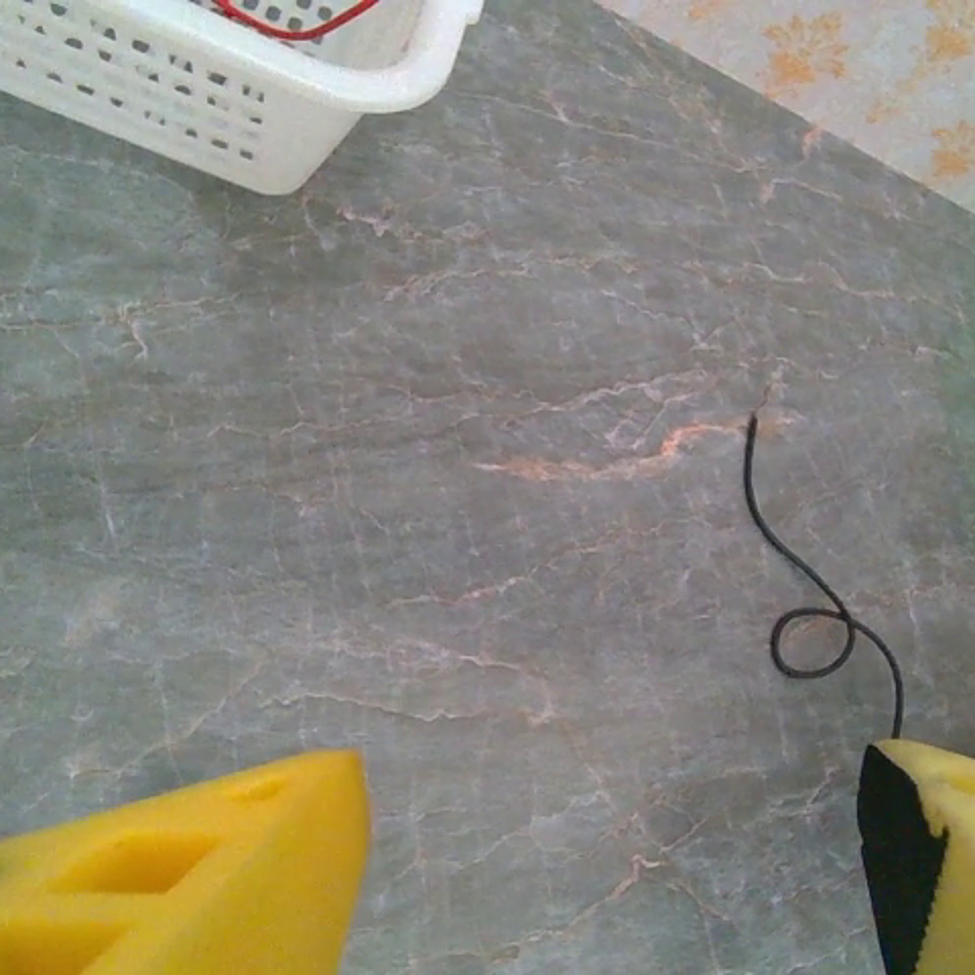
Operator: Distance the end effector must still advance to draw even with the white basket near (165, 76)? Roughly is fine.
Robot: Around 20 centimetres.
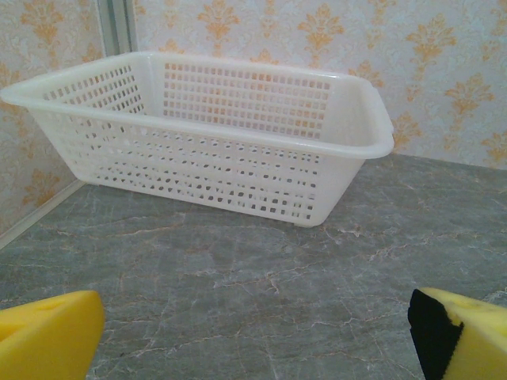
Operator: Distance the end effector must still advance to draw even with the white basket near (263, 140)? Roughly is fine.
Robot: Around 15 centimetres.
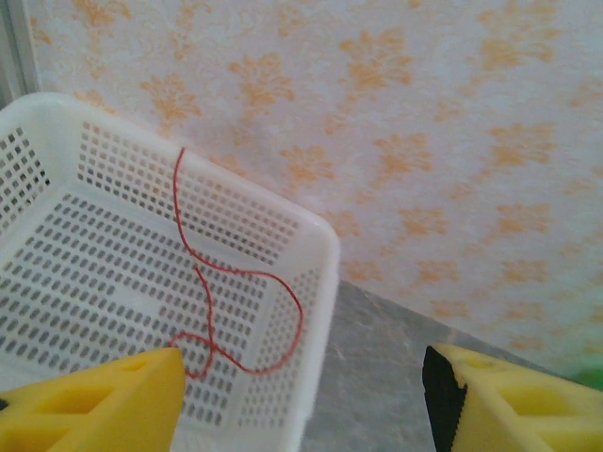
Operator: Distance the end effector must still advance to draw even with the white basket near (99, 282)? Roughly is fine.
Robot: Around 25 centimetres.
